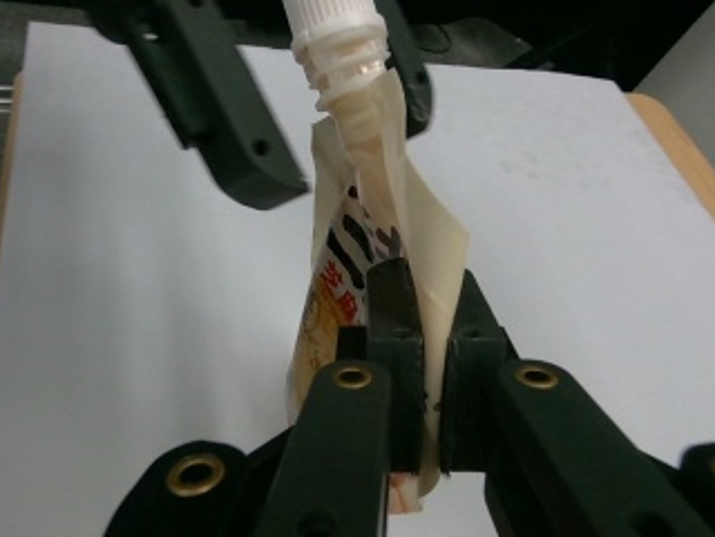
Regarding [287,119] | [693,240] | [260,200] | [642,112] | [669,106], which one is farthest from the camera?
[669,106]

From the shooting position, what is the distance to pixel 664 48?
1.21m

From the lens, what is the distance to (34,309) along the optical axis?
22.9 cm

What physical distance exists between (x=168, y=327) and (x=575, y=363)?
0.23 m

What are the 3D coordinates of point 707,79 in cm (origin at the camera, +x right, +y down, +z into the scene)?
(97.4, -52.6, 131.1)

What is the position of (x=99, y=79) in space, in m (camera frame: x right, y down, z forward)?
(-0.167, -0.122, 0.318)

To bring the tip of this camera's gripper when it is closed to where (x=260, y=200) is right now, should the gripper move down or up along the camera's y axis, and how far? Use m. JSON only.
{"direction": "up", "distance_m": 0.020}

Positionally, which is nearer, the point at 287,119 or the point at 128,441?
the point at 128,441

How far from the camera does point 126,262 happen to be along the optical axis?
252 millimetres

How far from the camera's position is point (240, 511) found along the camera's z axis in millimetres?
55

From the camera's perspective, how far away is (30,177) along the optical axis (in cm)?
26.7

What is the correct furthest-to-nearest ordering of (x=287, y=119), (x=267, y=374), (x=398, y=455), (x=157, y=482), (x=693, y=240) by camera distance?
(x=693, y=240)
(x=287, y=119)
(x=267, y=374)
(x=398, y=455)
(x=157, y=482)

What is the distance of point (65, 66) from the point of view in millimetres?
317

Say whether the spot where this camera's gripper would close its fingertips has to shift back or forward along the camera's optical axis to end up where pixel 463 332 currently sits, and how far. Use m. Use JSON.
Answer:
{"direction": "back", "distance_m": 0.031}

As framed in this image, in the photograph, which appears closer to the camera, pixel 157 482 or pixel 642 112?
pixel 157 482

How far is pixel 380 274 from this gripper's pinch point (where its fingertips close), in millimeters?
15

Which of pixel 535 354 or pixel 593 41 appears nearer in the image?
pixel 535 354

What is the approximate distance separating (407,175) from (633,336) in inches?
10.97

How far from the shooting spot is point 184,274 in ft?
0.84

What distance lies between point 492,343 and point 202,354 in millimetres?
186

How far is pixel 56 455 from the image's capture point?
19.9 cm

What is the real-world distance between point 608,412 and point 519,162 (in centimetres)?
19.6

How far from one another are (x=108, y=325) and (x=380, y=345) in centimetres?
19.7

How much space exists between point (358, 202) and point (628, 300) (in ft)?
0.94

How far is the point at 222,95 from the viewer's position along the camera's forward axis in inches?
3.41

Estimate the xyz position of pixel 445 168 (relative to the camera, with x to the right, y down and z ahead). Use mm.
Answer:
(64, -72, 351)

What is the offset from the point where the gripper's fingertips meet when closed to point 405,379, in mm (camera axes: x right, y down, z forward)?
(-4, 12, -33)
